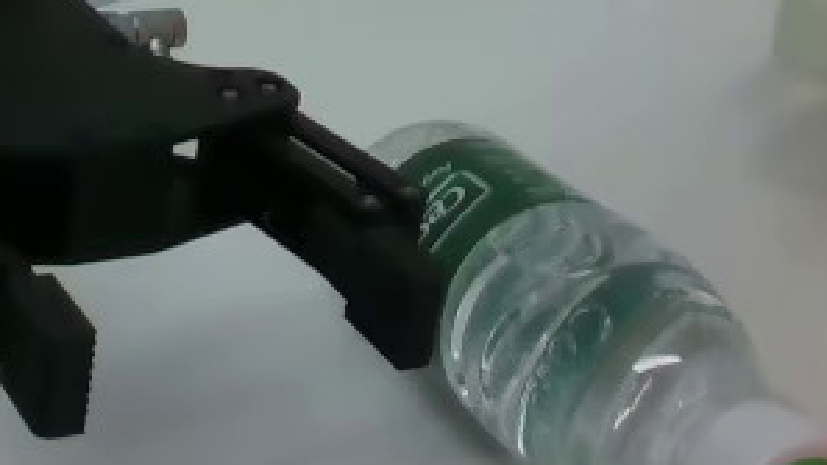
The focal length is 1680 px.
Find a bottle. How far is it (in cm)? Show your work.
Location: (588, 346)
Opposite edges: (510, 451), (691, 270)
Span in the image = √((691 − 510)² + (451 − 270)²) = 256 px
True span ≈ 6.0 cm
Depth = focal length × true span / span in the image = 1680 × 6.0 / 256 = 39.4 cm
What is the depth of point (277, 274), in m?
0.55
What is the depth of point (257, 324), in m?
0.52
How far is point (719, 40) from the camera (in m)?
0.64
